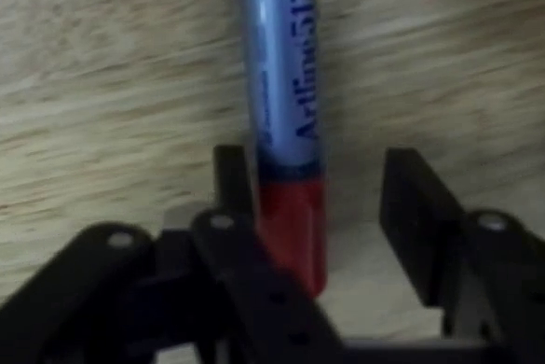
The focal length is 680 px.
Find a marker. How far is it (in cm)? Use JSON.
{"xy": [291, 32], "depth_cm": 15.1}
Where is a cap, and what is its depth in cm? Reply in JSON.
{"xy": [291, 223], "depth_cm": 16.6}
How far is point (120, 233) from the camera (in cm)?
11.9
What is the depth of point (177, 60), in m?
0.172
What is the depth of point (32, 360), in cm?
9.0
